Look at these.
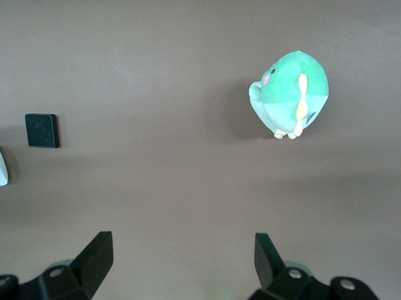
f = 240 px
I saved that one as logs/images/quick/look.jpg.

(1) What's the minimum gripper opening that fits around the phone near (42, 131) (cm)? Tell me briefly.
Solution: Around 8.0 cm, I'd say.
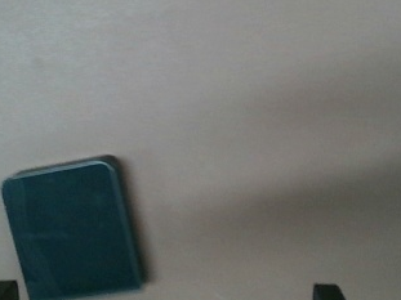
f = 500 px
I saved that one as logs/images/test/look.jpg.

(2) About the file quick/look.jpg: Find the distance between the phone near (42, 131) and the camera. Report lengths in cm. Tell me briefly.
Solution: Maybe 59.3 cm.
